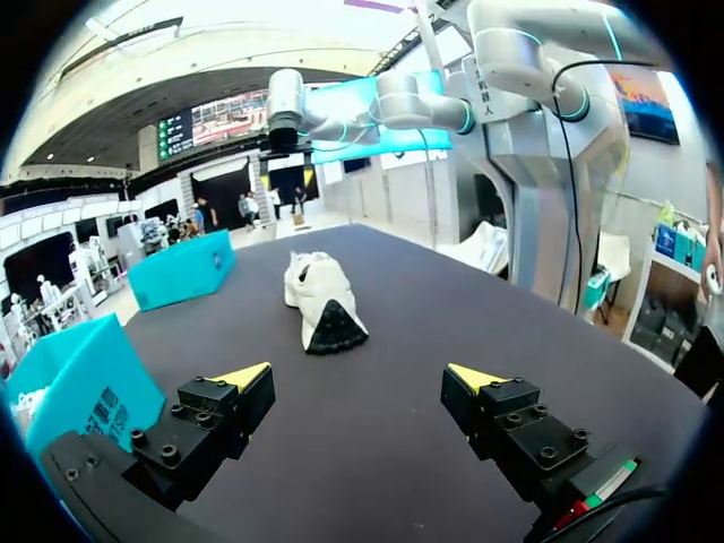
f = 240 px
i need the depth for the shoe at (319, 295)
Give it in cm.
Roughly 28.9 centimeters.
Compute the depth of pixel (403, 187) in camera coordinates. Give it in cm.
I'd say 440.0 centimeters.
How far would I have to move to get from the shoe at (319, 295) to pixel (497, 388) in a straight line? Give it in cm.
The distance is about 24.4 centimeters.
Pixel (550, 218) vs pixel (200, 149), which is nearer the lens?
Pixel (550, 218), it seems.
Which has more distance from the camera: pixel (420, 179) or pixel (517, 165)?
Pixel (420, 179).
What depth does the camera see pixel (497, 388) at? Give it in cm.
It's 6.5 centimeters away.
